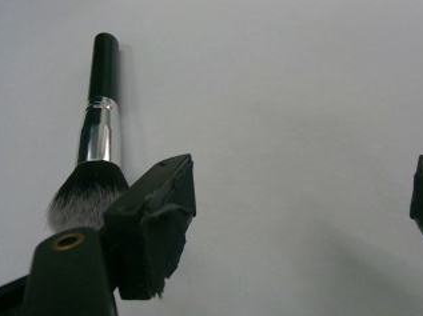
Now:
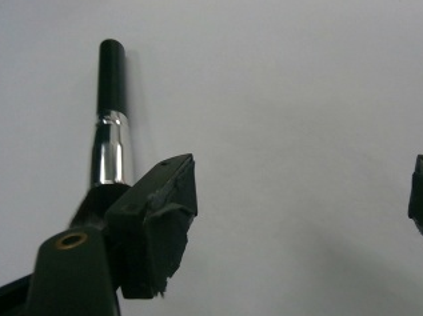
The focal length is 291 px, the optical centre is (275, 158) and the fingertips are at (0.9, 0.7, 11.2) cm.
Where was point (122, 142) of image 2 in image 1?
[111, 125]
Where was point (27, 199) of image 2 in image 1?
[18, 180]
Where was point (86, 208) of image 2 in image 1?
[71, 183]
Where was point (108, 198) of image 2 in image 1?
[93, 173]
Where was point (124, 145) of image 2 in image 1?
[113, 128]
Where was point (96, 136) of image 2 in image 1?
[86, 119]
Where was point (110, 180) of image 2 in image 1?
[96, 159]
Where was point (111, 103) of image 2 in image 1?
[102, 90]
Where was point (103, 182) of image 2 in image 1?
[89, 159]
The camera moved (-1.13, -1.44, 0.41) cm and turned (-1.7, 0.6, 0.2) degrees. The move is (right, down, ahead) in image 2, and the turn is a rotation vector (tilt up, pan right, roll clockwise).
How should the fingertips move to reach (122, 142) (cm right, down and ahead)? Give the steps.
Same point in image 1: (111, 125)
Lens distortion: small
Corrected for the turn = (111, 125) rotated by (1.7, -0.6, -0.2) degrees = (106, 117)
Disparity in y = 117 - 142 = -25 px
Pixels from centre = 117 - 158 = -41 px
Depth = (focal length × move down - pixels from centre × move ahead) / disparity = (291 × (-1.44) - (-41) × 0.41) / (-25) = (-419.04 - (-16.81)) / (-25) = -402.23 / (-25) = 16.1 cm
Right of the camera = (x - centre x) × depth / focal length = (122 - 275) × 16.1 / 291 = -8.5 cm
Down from the camera = (y - centre y) × depth / focal length = (142 - 158) × 16.1 / 291 = -0.9 cm
From the fingertips = (right, down, depth) - fingertips = (-8.5, -0.9, 16.1) - (0.9, 0.7, 11.2) = (-9.4, -1.6, 4.9) cm
Between the fingers? no
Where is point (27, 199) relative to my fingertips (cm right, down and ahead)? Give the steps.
Same point in image 1: (18, 180)
Lens distortion: small
Corrected for the turn = (18, 180) rotated by (1.7, -0.6, -0.2) degrees = (13, 172)
Disparity in y = 172 - 199 = -27 px
Pixels from centre = 172 - 158 = 14 px
Depth = (focal length × move down - pixels from centre × move ahead) / disparity = (291 × (-1.44) - 14 × 0.41) / (-27) = (-419.04 - 5.74) / (-27) = -424.78 / (-27) = 15.7 cm
Right of the camera = (x - centre x) × depth / focal length = (27 - 275) × 15.7 / 291 = -13.4 cm
Down from the camera = (y - centre y) × depth / focal length = (199 - 158) × 15.7 / 291 = 2.2 cm
From the fingertips = (right, down, depth) - fingertips = (-13.4, 2.2, 15.7) - (0.9, 0.7, 11.2) = (-14.3, 1.5, 4.5) cm
Between the fingers? no
